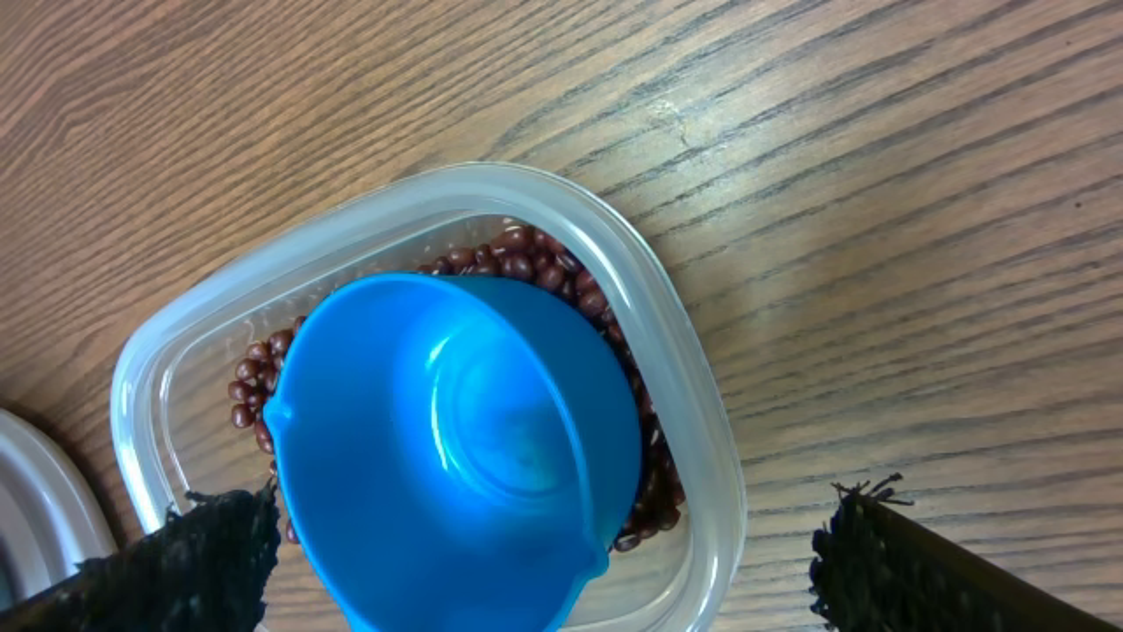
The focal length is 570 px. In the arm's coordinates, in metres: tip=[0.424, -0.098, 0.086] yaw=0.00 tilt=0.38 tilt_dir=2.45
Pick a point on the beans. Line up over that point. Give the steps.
Beans: pixel (546, 264)
Spot straight below the gripper: (586, 471)
Offset right in the image ≈ -0.018 m
Offset up in the image ≈ 0.038 m
Image right, in the arm's axes = (cos(yaw), sin(yaw)) = (cos(0.00), sin(0.00)) = (1.000, 0.000)
Image up, in the arm's axes = (-sin(yaw), cos(yaw)) = (0.000, 1.000)
Move = offset right · image right + offset up · image up = -0.018 · (1.000, 0.000) + 0.038 · (0.000, 1.000) = (-0.018, 0.038) m
Goal = tip + move = (0.424, -0.098) + (-0.018, 0.038) = (0.406, -0.060) m
Distance to move = √((-0.018)² + 0.038²) = 0.042 m
Lined up already (within 0.02 m)? 0.042 ≥ 0.02, so no
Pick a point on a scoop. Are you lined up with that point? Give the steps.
Scoop: pixel (455, 438)
Spot straight below the gripper: (586, 471)
Offset right in the image ≈ -0.051 m
Offset up in the image ≈ -0.016 m, after correcting for the viewing angle (in raw pixels, the point is above the landing spot)
Image right, in the arm's axes = (cos(yaw), sin(yaw)) = (cos(0.00), sin(0.00)) = (1.000, 0.000)
Image up, in the arm's axes = (-sin(yaw), cos(yaw)) = (0.000, 1.000)
Move = offset right · image right + offset up · image up = -0.051 · (1.000, 0.000) + (-0.016) · (0.000, 1.000) = (-0.051, -0.016) m
Goal = tip + move = (0.424, -0.098) + (-0.051, -0.016) = (0.373, -0.114) m
Distance to move = √((-0.051)² + (-0.016)²) = 0.053 m
Lined up (within 0.02 m)? 0.053 ≥ 0.02, so no
